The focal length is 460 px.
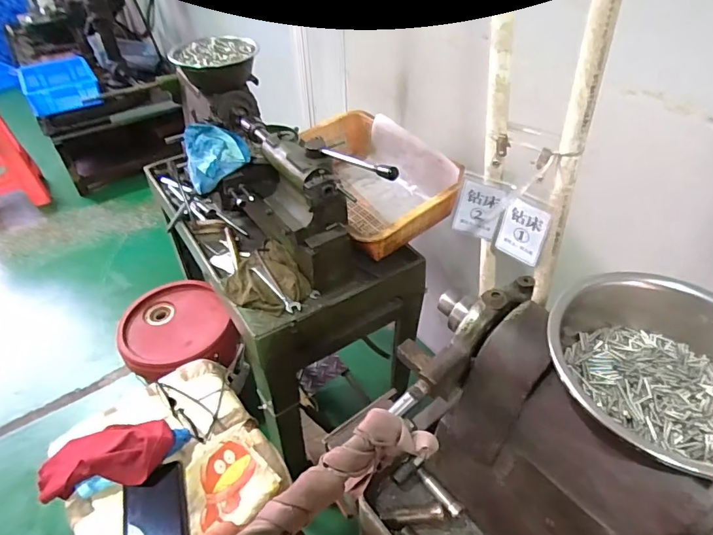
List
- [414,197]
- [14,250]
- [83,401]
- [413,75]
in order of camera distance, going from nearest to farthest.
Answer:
1. [414,197]
2. [413,75]
3. [83,401]
4. [14,250]

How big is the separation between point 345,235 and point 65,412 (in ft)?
4.01

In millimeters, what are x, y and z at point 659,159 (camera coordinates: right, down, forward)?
(479, -170, 732)

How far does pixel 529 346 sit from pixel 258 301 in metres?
0.50

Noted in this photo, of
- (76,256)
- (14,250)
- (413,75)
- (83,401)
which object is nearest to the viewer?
(413,75)

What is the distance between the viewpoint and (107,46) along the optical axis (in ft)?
7.59

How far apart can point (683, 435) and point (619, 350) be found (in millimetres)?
80

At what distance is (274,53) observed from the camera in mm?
1929

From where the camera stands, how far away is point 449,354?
0.48 m

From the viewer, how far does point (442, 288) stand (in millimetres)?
1359

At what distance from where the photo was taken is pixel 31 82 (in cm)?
217.5

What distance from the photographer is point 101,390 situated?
60.31 inches

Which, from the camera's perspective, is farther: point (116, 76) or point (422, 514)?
point (116, 76)

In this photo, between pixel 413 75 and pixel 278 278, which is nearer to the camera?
pixel 278 278

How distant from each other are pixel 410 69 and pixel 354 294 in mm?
629

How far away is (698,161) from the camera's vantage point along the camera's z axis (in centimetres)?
68.9

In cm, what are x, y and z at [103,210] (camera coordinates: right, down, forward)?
(-129.0, -28.8, 236.0)

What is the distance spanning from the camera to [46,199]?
2.35m

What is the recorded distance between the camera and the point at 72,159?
2362mm

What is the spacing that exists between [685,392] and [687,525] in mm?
101

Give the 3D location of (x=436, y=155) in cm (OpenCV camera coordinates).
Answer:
(16.3, -22.9, 94.6)

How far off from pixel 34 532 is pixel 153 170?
3.293 feet

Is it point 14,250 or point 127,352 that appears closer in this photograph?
point 127,352
